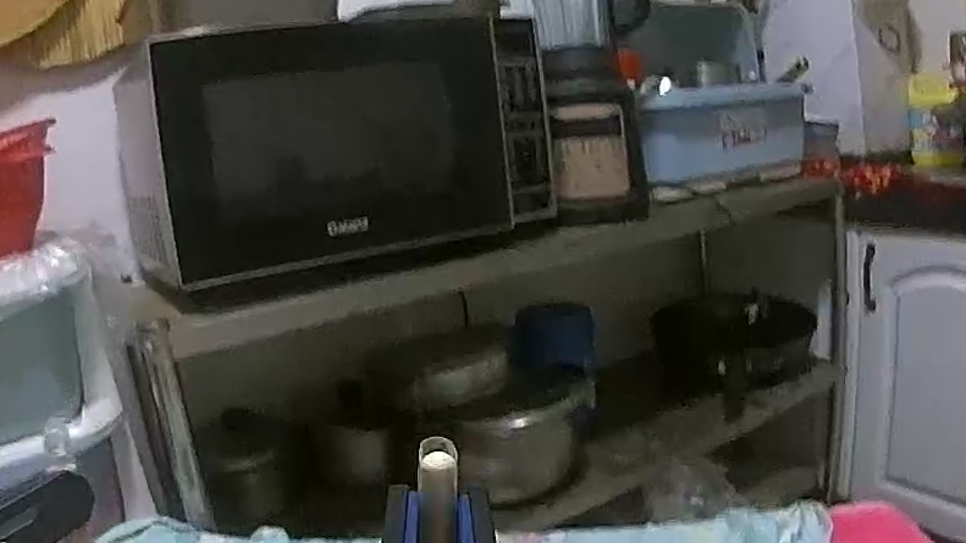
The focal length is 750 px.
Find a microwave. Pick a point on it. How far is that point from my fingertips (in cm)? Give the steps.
Where the fingertips would meet: pixel (441, 533), depth ≈ 12.9 cm
Microwave: pixel (269, 150), depth ≈ 72.8 cm
Ahead = object depth − fingertip depth = 72.8 − 12.9 = 59.9 cm
Right of the fingertips ≈ -16.8 cm
Down from the fingertips ≈ -21.4 cm
Straight-line distance = √(ahead² + right² + down²) = √(59.9² + (-16.8)² + (-21.4)²) = 65.8 cm
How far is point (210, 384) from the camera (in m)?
1.085
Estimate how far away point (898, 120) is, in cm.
145.9
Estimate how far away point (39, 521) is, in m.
0.193
